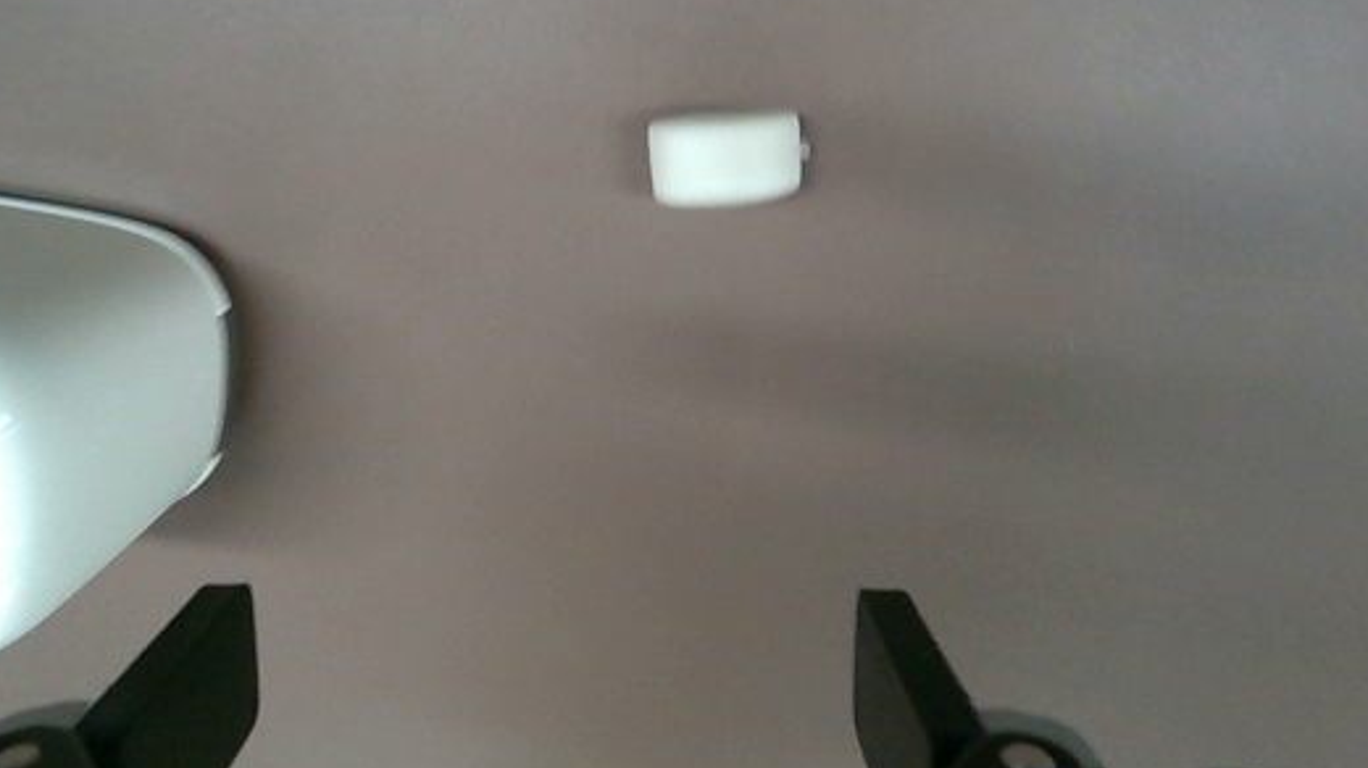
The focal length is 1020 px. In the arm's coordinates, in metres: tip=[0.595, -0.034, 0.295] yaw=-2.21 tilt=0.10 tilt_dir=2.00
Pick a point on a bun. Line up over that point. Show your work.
Bun: at (727, 161)
Where the gripper would land: (628, 283)
Gap right in the picture ≈ 0.042 m
Gap up in the picture ≈ 0.057 m
Picture right, in the arm's axes = (cos(yaw), sin(yaw)) = (cos(-2.21), sin(-2.21)) = (-0.597, -0.803)
Picture up, in the arm's axes = (-sin(yaw), cos(yaw)) = (0.803, -0.597)
Move = gap right × picture right + gap up × picture up = 0.042 × (-0.597, -0.803) + 0.057 × (0.803, -0.597) = (0.021, -0.068) m
New position = tip + move = (0.595, -0.034) + (0.021, -0.068) = (0.616, -0.102) m
Length of the move = √(0.021² + (-0.068)²) = 0.071 m
Lined up before the move (within 0.02 m)? 0.071 ≥ 0.02, so no
